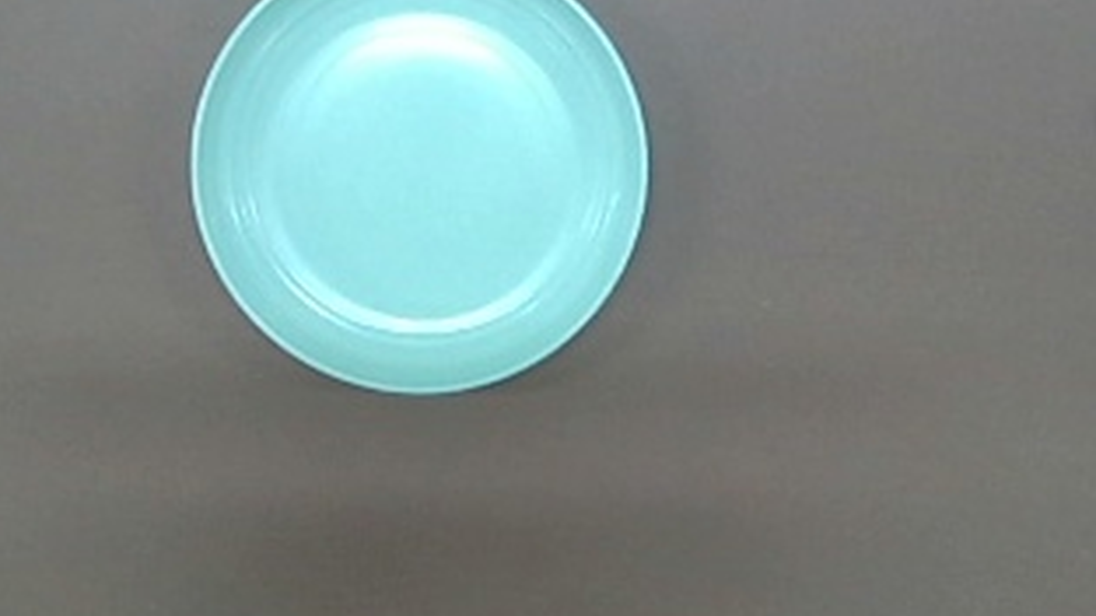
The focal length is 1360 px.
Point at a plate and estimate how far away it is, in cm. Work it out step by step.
Position in the image: (421, 145)
Edges: (194, 166), (646, 166)
Size in the image = 646 − 194 = 452 px
Physical size ≈ 19.6 cm
Distance from the camera = focal length × physical size ÷ size in the image = 1360 × 19.6 ÷ 452 = 59.0 cm
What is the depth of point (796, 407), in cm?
63.0
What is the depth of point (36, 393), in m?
0.624
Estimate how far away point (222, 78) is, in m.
0.585
